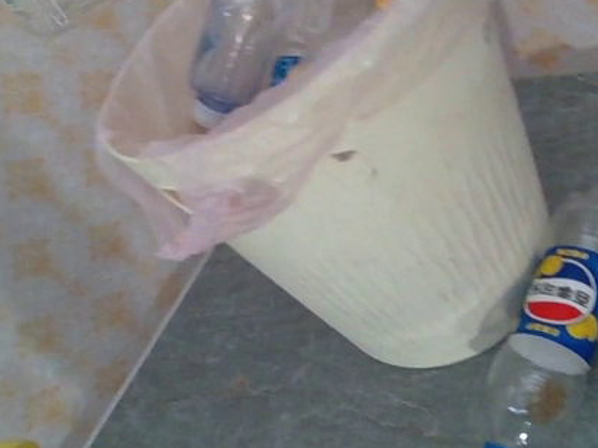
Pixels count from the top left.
**Question:** Find the distance between pixel (390, 2) and pixel (141, 57).
A. 24.9 centimeters
B. 49.0 centimeters
**Answer:** A

**Question:** What is the distance between the camera and pixel (117, 5)?
A. 36.0 centimeters
B. 73.3 centimeters
**Answer:** B

**Question:** Guess how far pixel (514, 111) is from the lens.
A. 11.1 centimeters
B. 6.0 centimeters
C. 20.5 centimeters
D. 38.0 centimeters
**Answer:** D

**Question:** Are the camera and pixel (390, 2) separated by more than 12 centimeters?
A. Yes
B. No
**Answer:** A

**Question:** How far from the camera would you say pixel (546, 133) is?
A. 9.5 centimeters
B. 17.3 centimeters
C. 31.3 centimeters
D. 56.9 centimeters
**Answer:** D

**Question:** How far from pixel (514, 111) is pixel (117, 5)?
A. 151.5 centimeters
B. 54.8 centimeters
C. 33.0 centimeters
D. 91.1 centimeters
**Answer:** B

**Question:** How far do you reckon pixel (546, 133) is from pixel (120, 80)?
A. 40.7 centimeters
B. 20.2 centimeters
**Answer:** A

**Question:** Camera distance of pixel (141, 57)?
A. 109.1 centimeters
B. 70.0 centimeters
C. 170.0 centimeters
D. 45.0 centimeters
**Answer:** D

